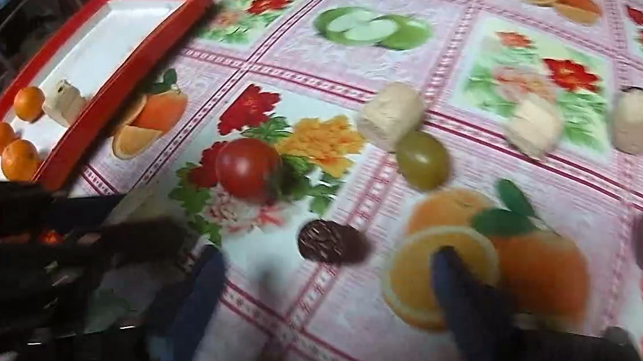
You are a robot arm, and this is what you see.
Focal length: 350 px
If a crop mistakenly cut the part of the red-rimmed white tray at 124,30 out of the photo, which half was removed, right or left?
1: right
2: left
2
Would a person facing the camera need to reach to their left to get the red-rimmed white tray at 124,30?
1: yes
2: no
2
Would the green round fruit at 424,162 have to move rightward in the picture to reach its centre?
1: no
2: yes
1
